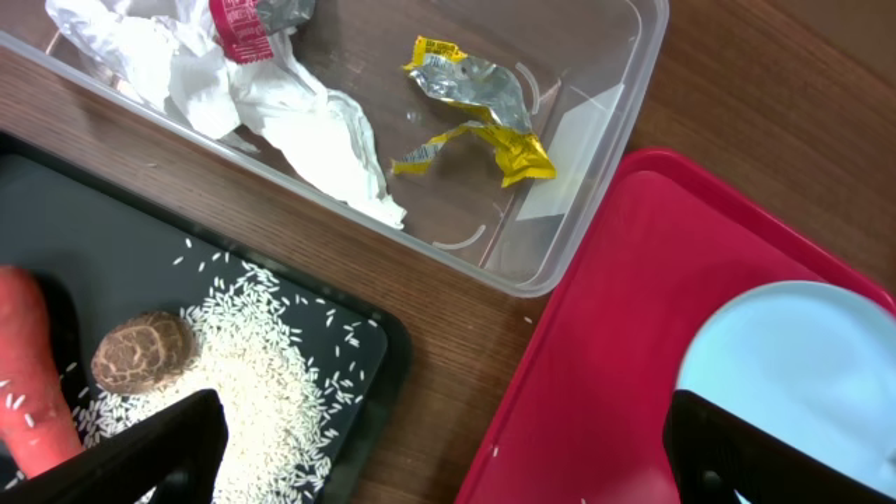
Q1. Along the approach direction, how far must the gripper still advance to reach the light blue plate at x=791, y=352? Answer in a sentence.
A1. The light blue plate at x=791, y=352 is 0.215 m ahead.

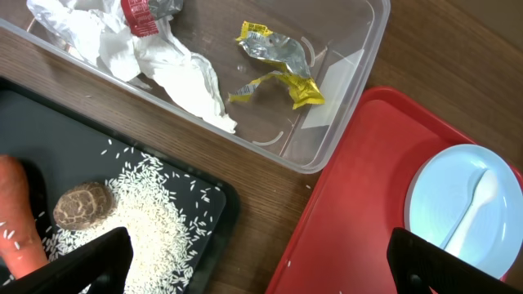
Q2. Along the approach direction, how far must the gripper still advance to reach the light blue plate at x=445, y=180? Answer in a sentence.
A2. The light blue plate at x=445, y=180 is 0.227 m ahead.

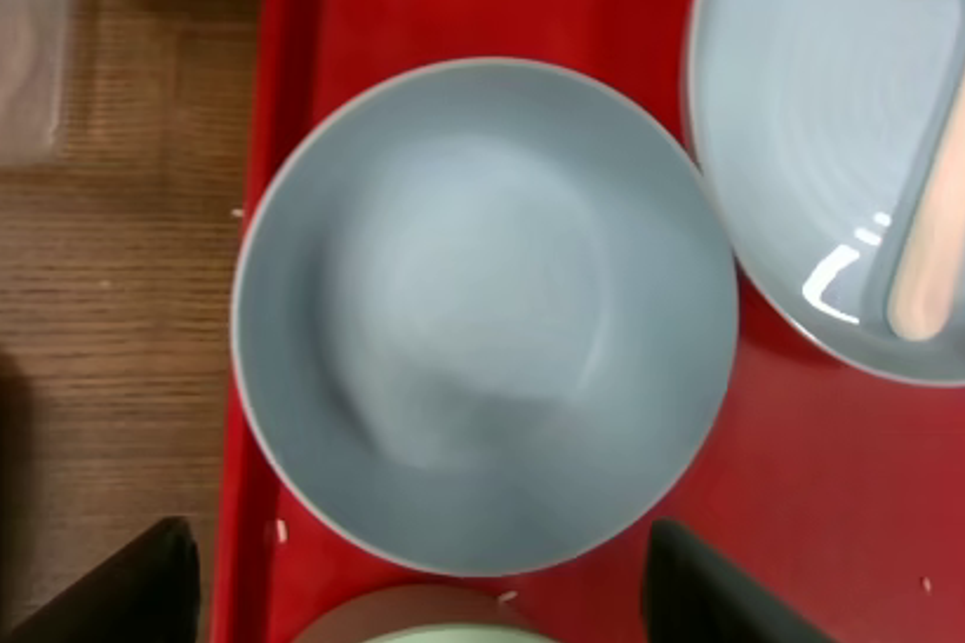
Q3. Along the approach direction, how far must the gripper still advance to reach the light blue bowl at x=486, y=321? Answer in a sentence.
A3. The light blue bowl at x=486, y=321 is 0.125 m ahead.

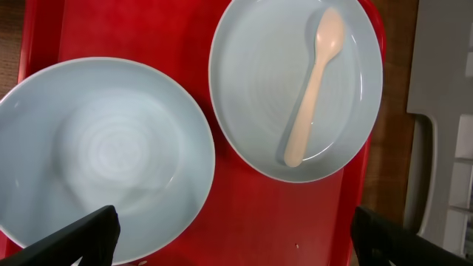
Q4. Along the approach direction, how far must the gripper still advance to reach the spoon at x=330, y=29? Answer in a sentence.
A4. The spoon at x=330, y=29 is 0.180 m ahead.

